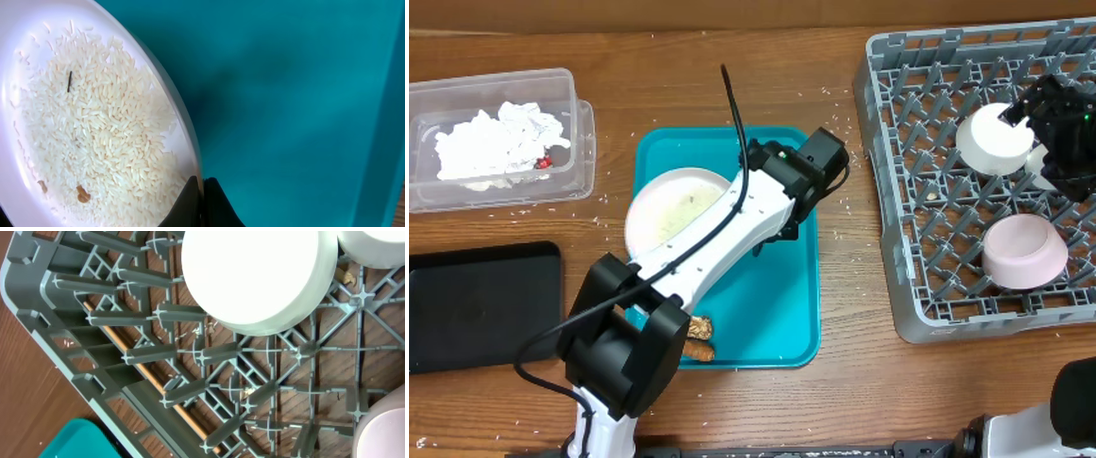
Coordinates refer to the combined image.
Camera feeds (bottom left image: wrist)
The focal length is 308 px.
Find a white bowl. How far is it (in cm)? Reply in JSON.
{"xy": [256, 270], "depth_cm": 20.5}
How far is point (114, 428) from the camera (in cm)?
28.0
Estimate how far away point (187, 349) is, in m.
0.337
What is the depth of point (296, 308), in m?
0.214
